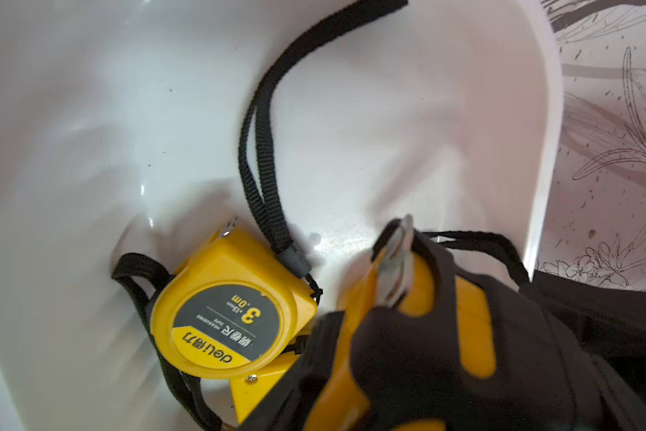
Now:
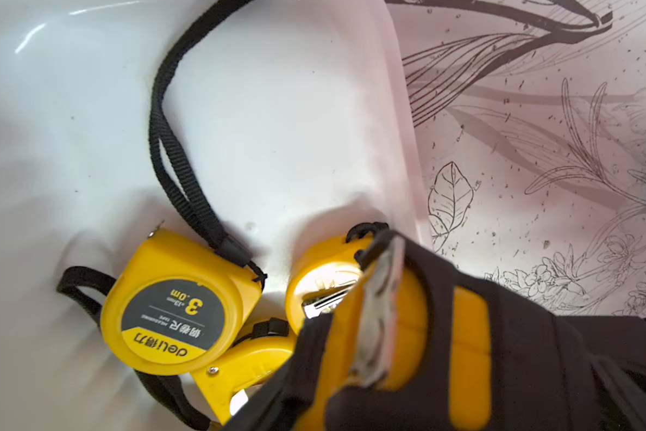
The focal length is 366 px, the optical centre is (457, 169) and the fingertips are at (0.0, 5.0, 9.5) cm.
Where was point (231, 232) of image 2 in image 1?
[296, 239]
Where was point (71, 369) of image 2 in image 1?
[106, 359]
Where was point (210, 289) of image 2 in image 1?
[271, 301]
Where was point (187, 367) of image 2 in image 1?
[227, 373]
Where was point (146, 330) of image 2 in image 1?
[198, 330]
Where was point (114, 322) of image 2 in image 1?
[167, 318]
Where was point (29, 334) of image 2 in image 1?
[76, 320]
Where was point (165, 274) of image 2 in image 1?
[230, 278]
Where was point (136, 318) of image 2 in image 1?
[190, 317]
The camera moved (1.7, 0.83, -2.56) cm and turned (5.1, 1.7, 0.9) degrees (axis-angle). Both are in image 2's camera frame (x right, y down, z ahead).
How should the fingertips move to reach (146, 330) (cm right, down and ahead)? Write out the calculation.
Same point in image 1: (198, 330)
Lens distortion: small
Corrected for the turn = (198, 330) rotated by (-5.1, -1.7, -0.9) degrees = (172, 379)
Disparity in y = 379 - 330 = 49 px
Pixels from centre = 379 - 169 = 210 px
Depth = (focal length * move down - pixels from centre * move ahead) / disparity = (366 * 0.83 - 210 * (-2.56)) / 49 = (303.78 - (-537.6)) / 49 = 841.38 / 49 = 17.2 cm
Right of the camera: about -14.6 cm
Down from the camera: about 7.1 cm
Offset = (right, down, depth) - fingertips = (-14.6, 7.1, 17.2) - (0.0, 5.0, 9.5) = (-14.6, 2.1, 7.7) cm
Between the fingers? no
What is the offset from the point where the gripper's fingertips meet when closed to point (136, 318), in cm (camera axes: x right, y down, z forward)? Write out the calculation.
Same point in image 1: (190, 317)
Lens distortion: small
Corrected for the turn = (190, 317) rotated by (-5.1, -1.7, -0.9) degrees = (164, 365)
Disparity in y = 365 - 318 = 47 px
Pixels from centre = 365 - 169 = 196 px
Depth = (focal length * move down - pixels from centre * move ahead) / disparity = (366 * 0.83 - 196 * (-2.56)) / 47 = (303.78 - (-501.76)) / 47 = 805.54 / 47 = 17.1 cm
Right of the camera: about -15.0 cm
Down from the camera: about 6.5 cm
Offset = (right, down, depth) - fingertips = (-15.0, 6.5, 17.1) - (0.0, 5.0, 9.5) = (-15.0, 1.5, 7.6) cm
Between the fingers? no
